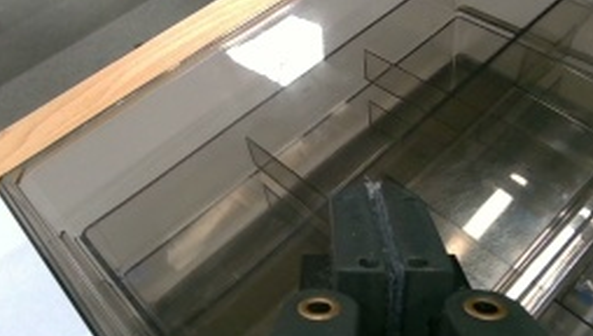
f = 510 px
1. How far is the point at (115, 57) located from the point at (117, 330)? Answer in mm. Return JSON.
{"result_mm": 1413}
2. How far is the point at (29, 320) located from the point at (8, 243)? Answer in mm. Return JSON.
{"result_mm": 50}
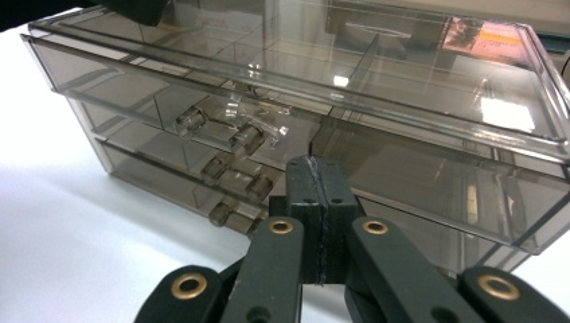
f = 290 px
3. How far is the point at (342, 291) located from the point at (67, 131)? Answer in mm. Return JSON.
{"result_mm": 255}
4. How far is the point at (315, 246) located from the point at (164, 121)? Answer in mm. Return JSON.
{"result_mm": 100}
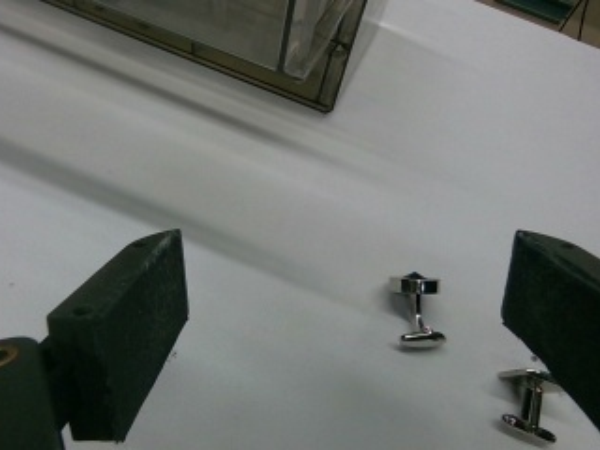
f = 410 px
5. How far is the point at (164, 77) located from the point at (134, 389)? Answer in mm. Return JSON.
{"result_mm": 175}
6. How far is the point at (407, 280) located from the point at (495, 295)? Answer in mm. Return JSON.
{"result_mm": 45}
